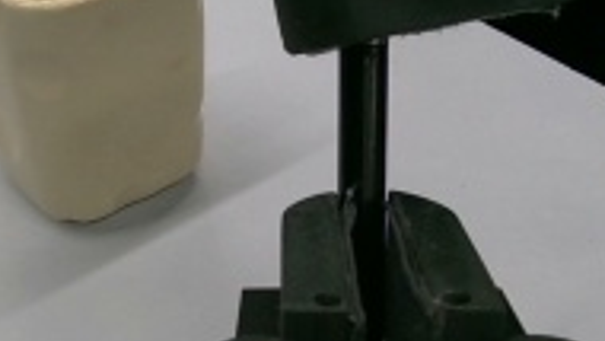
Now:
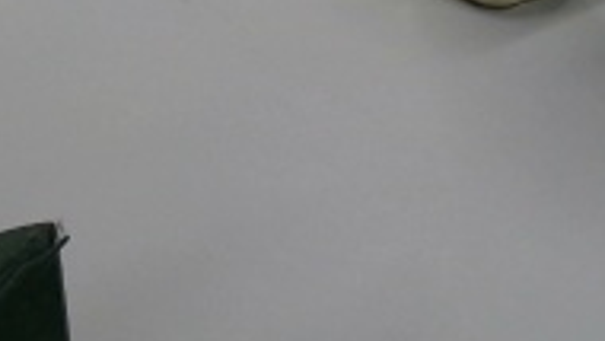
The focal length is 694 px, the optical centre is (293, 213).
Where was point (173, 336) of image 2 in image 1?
out of view
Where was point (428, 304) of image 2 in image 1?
out of view
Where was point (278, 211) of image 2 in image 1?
out of view
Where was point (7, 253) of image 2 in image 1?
on the gripper
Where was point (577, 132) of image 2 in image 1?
out of view
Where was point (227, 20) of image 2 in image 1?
out of view
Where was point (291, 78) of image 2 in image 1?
out of view
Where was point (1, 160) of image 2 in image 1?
out of view
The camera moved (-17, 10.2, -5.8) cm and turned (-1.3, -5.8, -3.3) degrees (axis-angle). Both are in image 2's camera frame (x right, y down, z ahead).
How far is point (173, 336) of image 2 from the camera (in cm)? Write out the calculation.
Same point in image 1: out of view, so can't triangulate
Depth ≈ 21.6 cm
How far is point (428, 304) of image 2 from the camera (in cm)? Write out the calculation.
Same point in image 1: out of view, so can't triangulate
Depth ≈ 23.1 cm
